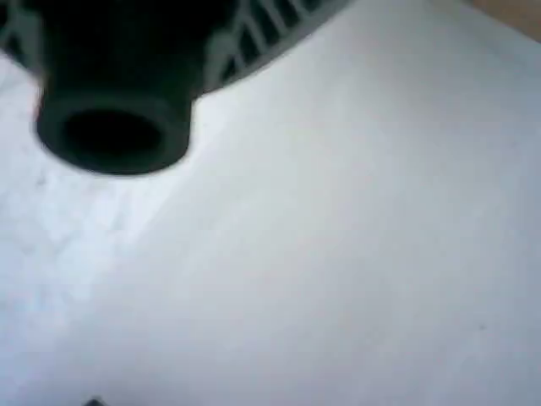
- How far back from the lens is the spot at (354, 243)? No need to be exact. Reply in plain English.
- It's about 25 centimetres away.
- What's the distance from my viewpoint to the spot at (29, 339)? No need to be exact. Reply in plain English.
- About 24 centimetres from the camera.
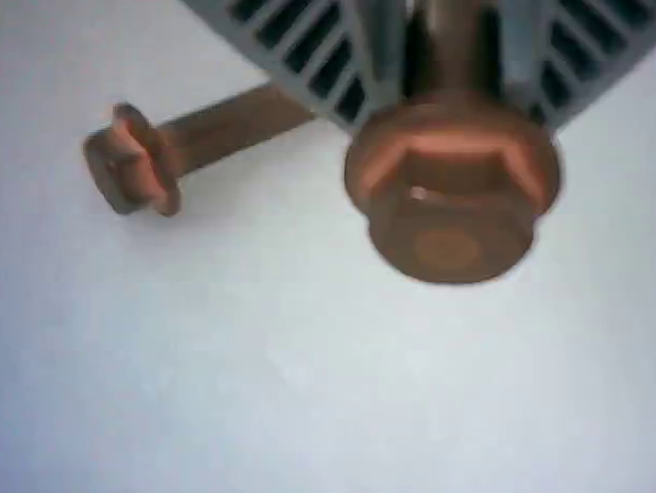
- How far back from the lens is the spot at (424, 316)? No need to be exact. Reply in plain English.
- It's about 22 centimetres away.
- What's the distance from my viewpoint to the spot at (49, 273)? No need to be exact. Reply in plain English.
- About 21 centimetres from the camera.
